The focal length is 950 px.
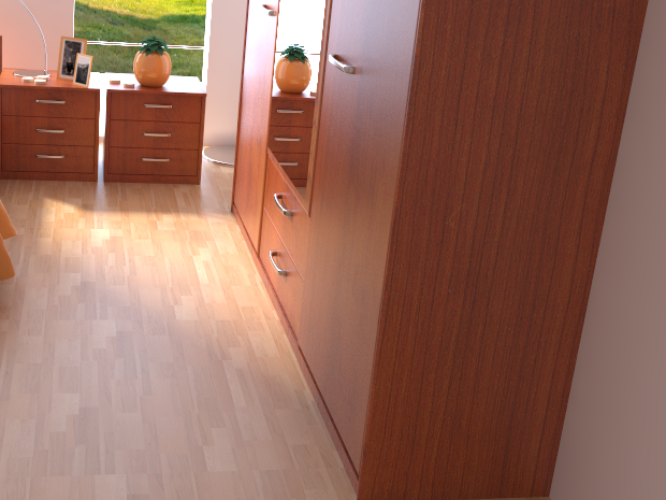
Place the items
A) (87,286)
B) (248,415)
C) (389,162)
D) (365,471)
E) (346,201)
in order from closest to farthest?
(389,162) → (365,471) → (346,201) → (248,415) → (87,286)

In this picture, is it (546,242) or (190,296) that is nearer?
(546,242)

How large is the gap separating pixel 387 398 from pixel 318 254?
584 millimetres

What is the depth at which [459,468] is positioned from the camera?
7.33 ft

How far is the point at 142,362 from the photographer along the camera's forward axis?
2690 mm

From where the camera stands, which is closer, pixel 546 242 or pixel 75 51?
pixel 546 242

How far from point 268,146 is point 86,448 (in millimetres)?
1340

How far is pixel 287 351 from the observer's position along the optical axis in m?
2.86

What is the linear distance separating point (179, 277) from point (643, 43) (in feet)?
6.04

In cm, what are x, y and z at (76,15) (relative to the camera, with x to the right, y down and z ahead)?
(-180, -165, 650)

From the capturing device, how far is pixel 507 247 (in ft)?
6.74

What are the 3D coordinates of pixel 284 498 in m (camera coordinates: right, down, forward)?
(-0.11, 0.56, 2.19)

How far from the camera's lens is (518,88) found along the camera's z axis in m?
1.92

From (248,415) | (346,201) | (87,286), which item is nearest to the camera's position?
(346,201)

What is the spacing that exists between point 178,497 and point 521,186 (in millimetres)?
1009

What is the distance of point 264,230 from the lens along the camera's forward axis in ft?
11.0

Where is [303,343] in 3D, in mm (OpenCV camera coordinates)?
(-86, 266, 2744)

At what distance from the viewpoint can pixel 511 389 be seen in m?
2.19

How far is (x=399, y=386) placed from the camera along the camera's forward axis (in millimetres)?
2116

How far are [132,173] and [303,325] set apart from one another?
5.82 ft

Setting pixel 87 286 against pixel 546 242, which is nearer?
pixel 546 242

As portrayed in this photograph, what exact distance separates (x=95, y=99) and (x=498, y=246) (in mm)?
2525

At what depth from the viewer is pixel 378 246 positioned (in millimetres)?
2084
